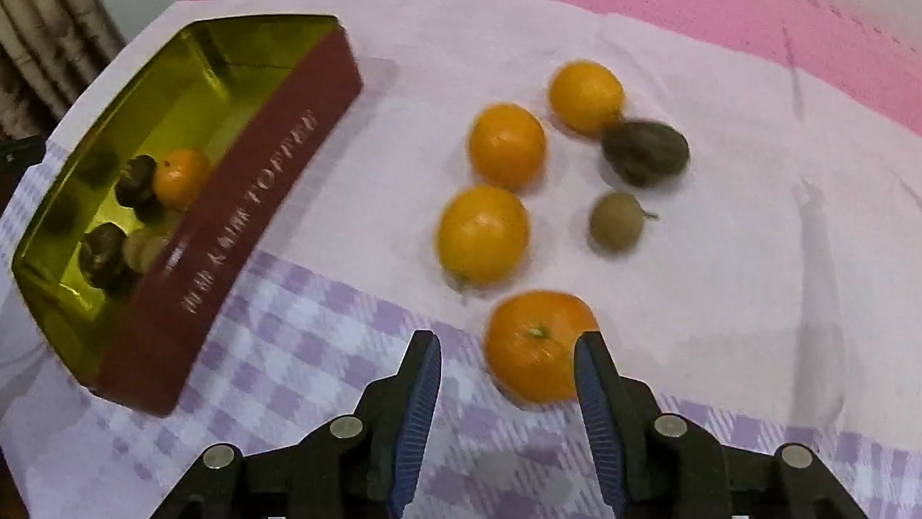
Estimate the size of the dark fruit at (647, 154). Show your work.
True span ≈ 2.9 cm
Edges: (634, 120), (658, 181)
Span in the image = √((658 - 634)² + (181 - 120)²) = 66 px
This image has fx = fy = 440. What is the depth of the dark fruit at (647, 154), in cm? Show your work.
Distance = focal length × true span / span in the image = 440 × 2.9 / 66 = 19.3 cm
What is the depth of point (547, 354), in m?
0.13
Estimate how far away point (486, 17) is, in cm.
28.7
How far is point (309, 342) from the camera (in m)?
0.17
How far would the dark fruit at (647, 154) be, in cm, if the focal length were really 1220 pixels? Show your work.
Distance = focal length × true span / span in the image = 1220 × 2.9 / 66 = 53.6 cm
